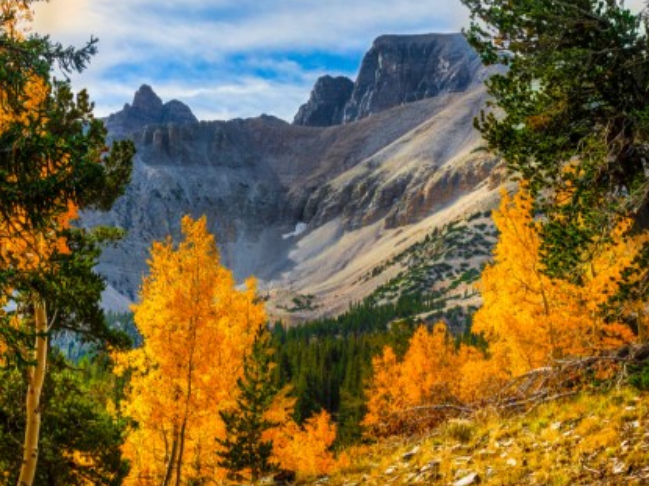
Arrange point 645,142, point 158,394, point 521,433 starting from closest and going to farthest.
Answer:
point 521,433
point 645,142
point 158,394

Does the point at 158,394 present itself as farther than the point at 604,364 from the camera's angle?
Yes

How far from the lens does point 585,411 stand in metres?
10.7

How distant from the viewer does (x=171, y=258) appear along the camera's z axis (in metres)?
19.5

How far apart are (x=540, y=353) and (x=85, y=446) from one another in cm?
1577

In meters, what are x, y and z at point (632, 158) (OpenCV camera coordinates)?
(6.82, -1.89, 14.05)

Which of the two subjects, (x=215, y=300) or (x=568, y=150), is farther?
(x=215, y=300)

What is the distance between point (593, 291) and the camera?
19744 millimetres

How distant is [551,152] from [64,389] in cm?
1491

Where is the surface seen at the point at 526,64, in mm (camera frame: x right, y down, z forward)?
(4395, -3925, 13600)

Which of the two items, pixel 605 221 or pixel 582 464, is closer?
pixel 582 464

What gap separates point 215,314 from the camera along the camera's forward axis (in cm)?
1976

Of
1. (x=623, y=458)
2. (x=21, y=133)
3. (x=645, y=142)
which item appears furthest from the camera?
(x=645, y=142)

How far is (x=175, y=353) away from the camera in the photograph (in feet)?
62.3

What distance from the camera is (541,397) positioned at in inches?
501

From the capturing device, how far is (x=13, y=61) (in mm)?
7382

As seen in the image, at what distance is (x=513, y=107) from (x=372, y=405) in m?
31.4

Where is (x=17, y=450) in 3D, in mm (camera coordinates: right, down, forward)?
(-9652, 6552, 18310)

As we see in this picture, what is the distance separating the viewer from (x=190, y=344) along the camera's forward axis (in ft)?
62.6

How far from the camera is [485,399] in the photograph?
13.9 metres

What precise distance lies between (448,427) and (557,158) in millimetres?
6429

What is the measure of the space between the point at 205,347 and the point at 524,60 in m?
12.5

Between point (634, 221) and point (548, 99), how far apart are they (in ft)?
11.6
